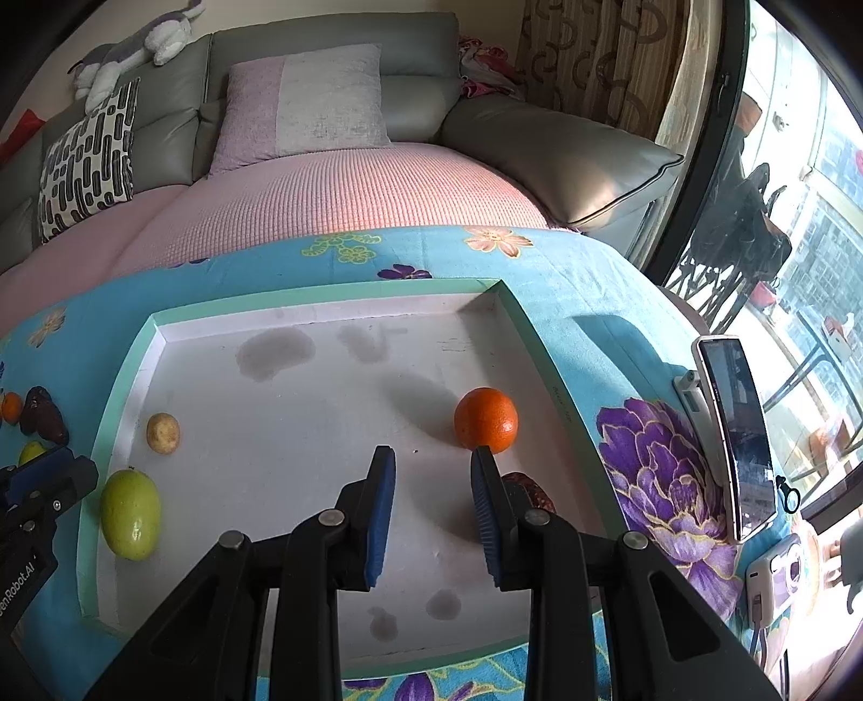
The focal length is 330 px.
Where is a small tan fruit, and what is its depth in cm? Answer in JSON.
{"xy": [163, 429], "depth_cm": 14.5}
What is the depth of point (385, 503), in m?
0.087
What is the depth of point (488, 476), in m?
0.096
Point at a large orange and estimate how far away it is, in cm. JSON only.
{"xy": [486, 417], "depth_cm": 16.1}
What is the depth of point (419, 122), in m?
0.699
